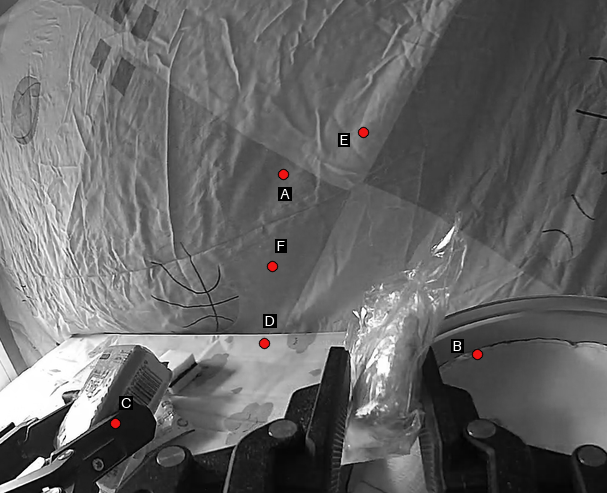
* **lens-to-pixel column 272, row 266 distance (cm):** 43
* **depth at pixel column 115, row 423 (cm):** 12
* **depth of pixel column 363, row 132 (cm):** 33
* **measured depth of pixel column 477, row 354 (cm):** 29
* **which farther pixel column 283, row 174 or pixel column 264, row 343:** pixel column 264, row 343
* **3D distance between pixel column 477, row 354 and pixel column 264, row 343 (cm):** 27
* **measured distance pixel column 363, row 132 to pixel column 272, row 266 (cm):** 19
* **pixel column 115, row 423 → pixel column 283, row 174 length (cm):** 29
